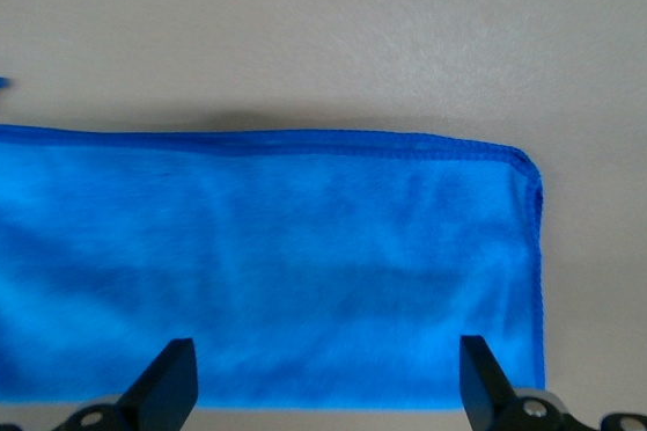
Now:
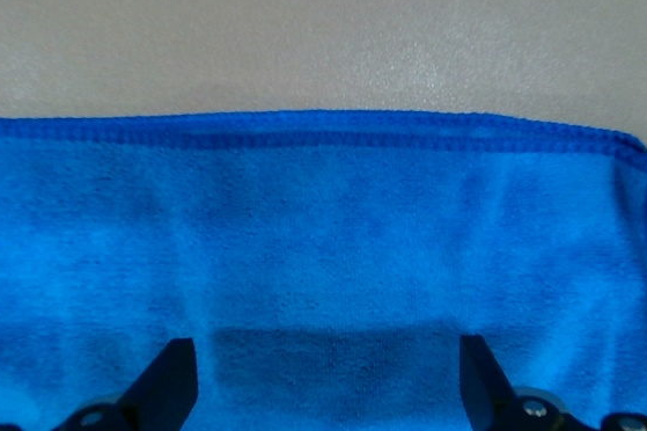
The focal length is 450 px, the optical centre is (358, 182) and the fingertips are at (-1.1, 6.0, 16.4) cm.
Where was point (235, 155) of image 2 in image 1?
[255, 160]
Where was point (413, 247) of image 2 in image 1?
[374, 222]
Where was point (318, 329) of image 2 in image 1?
[311, 275]
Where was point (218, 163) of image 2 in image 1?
[244, 165]
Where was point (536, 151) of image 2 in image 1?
[458, 159]
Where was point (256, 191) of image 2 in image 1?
[269, 184]
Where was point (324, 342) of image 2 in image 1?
[314, 284]
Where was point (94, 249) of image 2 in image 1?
[160, 221]
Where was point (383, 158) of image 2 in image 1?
[354, 163]
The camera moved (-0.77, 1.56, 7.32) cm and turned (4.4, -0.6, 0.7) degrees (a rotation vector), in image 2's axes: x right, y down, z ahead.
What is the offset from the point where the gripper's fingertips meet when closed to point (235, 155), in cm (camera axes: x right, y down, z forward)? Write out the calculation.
Match in image 1: (255, 160)
Lens distortion: small
Without the rotation = (255, 160) rotated by (-4.4, 0.6, -0.7) degrees = (260, 196)
Parallax in y = 196 − 155 = 41 px
Pixels from centre = 196 − 182 = 14 px
Depth = (focal length × move down − pixels from centre × move ahead) / parallax = (450 × 1.56 − 14 × 7.32) / 41 = (702 − 102.48) / 41 = 599.52 / 41 = 14.6 cm
Right of the camera = (x − centre x) × depth / focal length = (235 − 358) × 14.6 / 450 = -4.0 cm
Down from the camera = (y − centre y) × depth / focal length = (155 − 182) × 14.6 / 450 = -0.9 cm
Offset = (right, down, depth) − fingertips = (-4.0, -0.9, 14.6) − (-1.1, 6.0, 16.4) = (-2.9, -6.9, -1.8) cm
If I closed now, would that point be between the fingertips? no
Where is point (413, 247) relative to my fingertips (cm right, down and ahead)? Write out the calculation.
Match in image 1: (374, 222)
Lens distortion: small
Without the rotation = (374, 222) rotated by (-4.4, 0.6, -0.7) degrees = (380, 257)
Parallax in x = 380 − 413 = -33 px
Pixels from centre = 380 − 358 = 22 px
Depth = (focal length × move right − pixels from centre × move ahead) / parallax = (450 × (-0.77) − 22 × 7.32) / (-33) = (-346.5 − 161.04) / (-33) = -507.54 / (-33) = 15.4 cm
Right of the camera = (x − centre x) × depth / focal length = (413 − 358) × 15.4 / 450 = 1.9 cm
Down from the camera = (y − centre y) × depth / focal length = (247 − 182) × 15.4 / 450 = 2.2 cm
Offset = (right, down, depth) − fingertips = (1.9, 2.2, 15.4) − (-1.1, 6.0, 16.4) = (3.0, -3.8, -1.0) cm
If I closed now, would that point be between the fingertips? no
